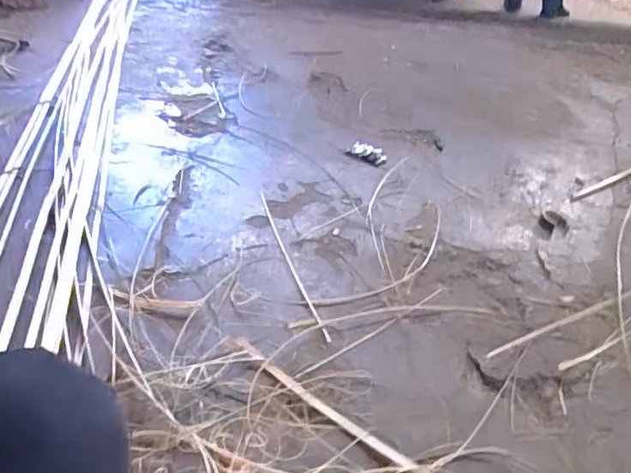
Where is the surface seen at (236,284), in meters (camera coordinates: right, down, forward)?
(-0.130, 0.080, 0.928)

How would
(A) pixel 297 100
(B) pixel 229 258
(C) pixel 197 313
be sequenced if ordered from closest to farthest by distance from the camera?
1. (C) pixel 197 313
2. (B) pixel 229 258
3. (A) pixel 297 100

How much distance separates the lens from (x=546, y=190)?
1.376m

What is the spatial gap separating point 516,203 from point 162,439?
3.123 ft

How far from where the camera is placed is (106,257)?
3.050 feet

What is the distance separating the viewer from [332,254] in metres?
1.037

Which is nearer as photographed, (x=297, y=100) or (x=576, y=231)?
(x=576, y=231)

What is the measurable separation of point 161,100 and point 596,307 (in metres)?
1.124

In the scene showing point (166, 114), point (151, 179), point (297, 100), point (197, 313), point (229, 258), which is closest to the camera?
point (197, 313)

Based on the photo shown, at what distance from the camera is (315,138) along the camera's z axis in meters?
1.425

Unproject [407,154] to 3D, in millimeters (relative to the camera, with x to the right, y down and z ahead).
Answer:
(235, -210, 1428)

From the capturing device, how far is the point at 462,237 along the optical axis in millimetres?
1147

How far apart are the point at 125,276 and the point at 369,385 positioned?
0.424m

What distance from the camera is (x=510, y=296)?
39.76 inches

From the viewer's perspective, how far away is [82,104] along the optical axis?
1403 mm

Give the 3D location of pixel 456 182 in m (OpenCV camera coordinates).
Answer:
(0.337, -0.129, 1.338)

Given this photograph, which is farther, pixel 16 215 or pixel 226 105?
pixel 226 105

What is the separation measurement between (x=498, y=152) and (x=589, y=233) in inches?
15.13

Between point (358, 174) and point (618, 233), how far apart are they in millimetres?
583

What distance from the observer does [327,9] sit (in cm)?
243.1

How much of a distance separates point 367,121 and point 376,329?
0.765 m

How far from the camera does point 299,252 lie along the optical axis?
1.021m
